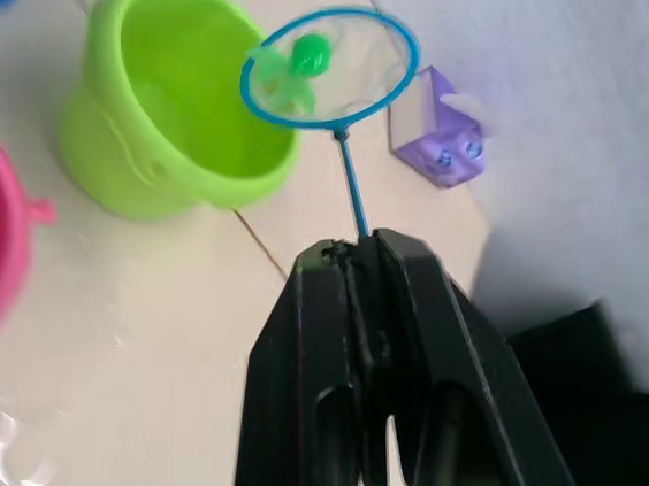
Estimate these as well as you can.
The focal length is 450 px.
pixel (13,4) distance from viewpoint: 24.8 centimetres
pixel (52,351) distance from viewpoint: 21.9 centimetres
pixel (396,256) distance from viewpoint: 7.3 centimetres
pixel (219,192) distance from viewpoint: 21.0 centimetres
